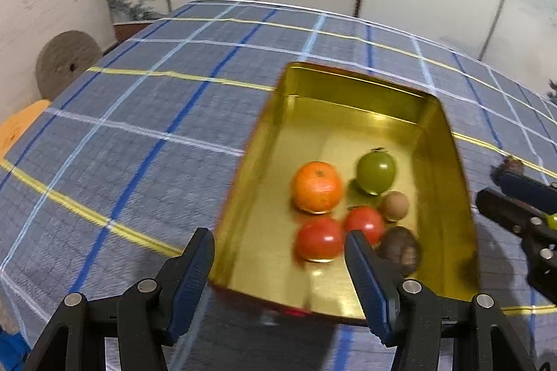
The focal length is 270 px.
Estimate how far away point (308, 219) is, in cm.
20.8
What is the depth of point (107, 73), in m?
0.345
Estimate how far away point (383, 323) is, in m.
0.064
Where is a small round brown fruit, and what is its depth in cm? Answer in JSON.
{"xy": [393, 207], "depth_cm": 19.5}
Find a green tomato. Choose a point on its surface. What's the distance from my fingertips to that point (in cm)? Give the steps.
Where the fingertips would meet: at (276, 232), depth ≈ 13.1 cm
Green tomato: at (377, 170), depth ≈ 20.5 cm
Forward = object depth - fingertip depth = 20.5 - 13.1 = 7.4 cm
Right of the fingertips ≈ 8.1 cm
Down from the fingertips ≈ -2.9 cm
Straight-line distance = sqrt(forward^2 + right^2 + down^2) = sqrt(7.4^2 + 8.1^2 + (-2.9)^2) = 11.3 cm
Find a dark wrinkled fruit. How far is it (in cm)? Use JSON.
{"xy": [398, 246], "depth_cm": 16.5}
